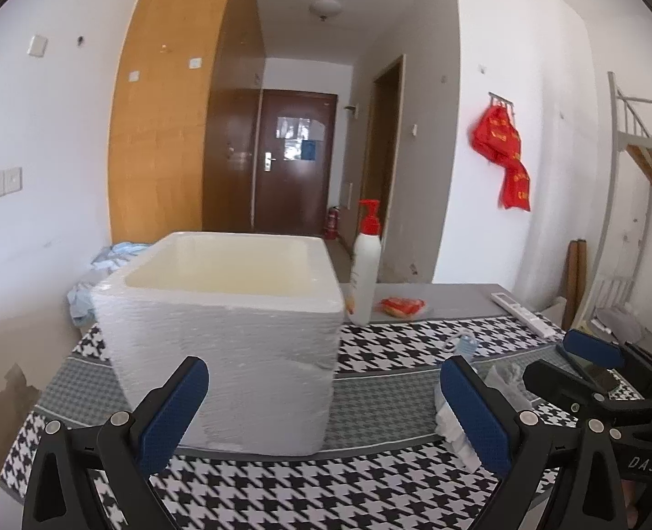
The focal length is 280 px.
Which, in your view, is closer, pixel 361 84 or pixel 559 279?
pixel 559 279

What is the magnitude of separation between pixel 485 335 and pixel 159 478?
0.522 meters

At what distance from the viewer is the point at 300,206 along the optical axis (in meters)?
3.835

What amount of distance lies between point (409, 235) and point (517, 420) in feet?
6.061

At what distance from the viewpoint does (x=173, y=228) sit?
1.301m

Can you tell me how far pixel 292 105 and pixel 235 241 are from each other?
12.228ft

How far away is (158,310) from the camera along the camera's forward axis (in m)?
0.149

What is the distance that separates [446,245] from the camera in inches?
57.02

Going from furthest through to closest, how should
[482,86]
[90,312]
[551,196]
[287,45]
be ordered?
1. [287,45]
2. [551,196]
3. [482,86]
4. [90,312]

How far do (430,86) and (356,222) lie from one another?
1781mm

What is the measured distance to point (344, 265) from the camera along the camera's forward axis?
9.575 feet

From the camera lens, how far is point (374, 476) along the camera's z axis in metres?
0.198

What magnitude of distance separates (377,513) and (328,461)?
0.071 metres

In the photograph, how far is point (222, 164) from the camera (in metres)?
1.642

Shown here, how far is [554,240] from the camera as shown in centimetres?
158.2

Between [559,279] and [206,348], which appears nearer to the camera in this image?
[206,348]

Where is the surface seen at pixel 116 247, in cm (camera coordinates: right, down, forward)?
(-113.7, -10.7, 121.9)

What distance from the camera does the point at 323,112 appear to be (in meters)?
3.431

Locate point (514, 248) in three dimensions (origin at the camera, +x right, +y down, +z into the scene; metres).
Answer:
(1.223, -0.122, 1.532)

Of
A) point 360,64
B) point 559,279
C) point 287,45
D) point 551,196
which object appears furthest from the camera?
point 360,64

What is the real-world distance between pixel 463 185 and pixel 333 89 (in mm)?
2883

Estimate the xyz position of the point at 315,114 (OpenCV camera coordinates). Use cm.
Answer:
(-13.5, -204.1, 343.2)

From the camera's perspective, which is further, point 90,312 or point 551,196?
point 551,196
